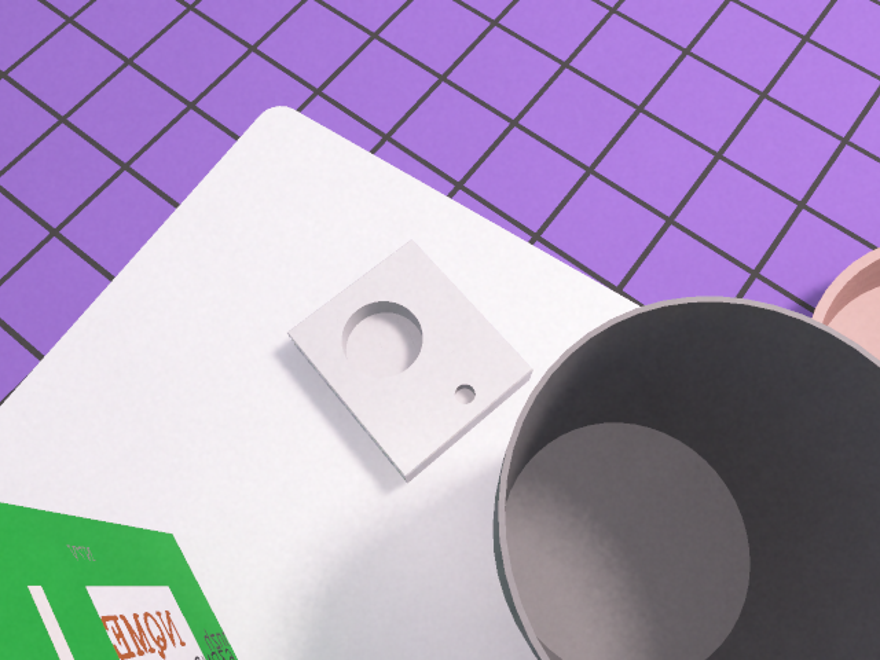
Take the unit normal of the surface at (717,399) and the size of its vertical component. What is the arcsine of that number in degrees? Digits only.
4
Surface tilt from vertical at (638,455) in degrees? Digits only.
90
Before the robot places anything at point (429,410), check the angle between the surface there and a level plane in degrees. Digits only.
0
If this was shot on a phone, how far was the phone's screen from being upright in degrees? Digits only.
70
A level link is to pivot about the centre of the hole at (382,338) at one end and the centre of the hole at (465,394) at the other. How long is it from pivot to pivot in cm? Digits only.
4
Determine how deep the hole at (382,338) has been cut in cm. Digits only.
1
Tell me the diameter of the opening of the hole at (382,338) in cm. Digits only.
3
